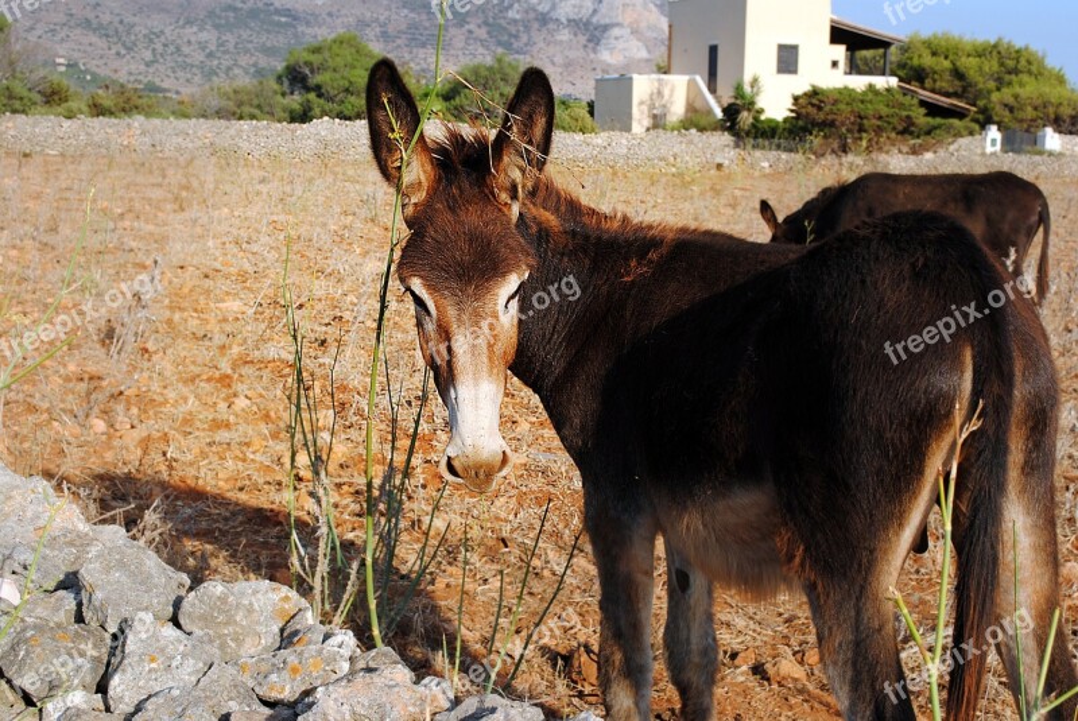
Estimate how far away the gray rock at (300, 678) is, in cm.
293.4
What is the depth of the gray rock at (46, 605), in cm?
319.3
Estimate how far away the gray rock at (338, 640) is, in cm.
302.1
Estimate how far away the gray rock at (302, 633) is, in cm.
321.9
